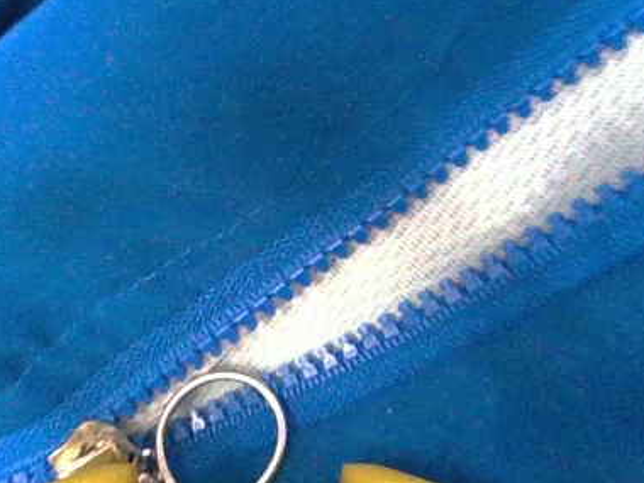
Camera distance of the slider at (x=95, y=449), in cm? Roughly 9.1 cm.
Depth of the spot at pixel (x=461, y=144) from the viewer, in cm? It's 9.1 cm away.
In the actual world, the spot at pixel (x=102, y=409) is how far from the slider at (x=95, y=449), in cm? It comes to 0.6 cm.
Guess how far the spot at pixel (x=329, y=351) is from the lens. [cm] The camera is 9.4 cm from the spot at pixel (x=329, y=351).
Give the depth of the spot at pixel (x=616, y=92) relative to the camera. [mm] 88 mm from the camera.
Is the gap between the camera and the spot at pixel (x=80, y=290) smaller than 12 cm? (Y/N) Y
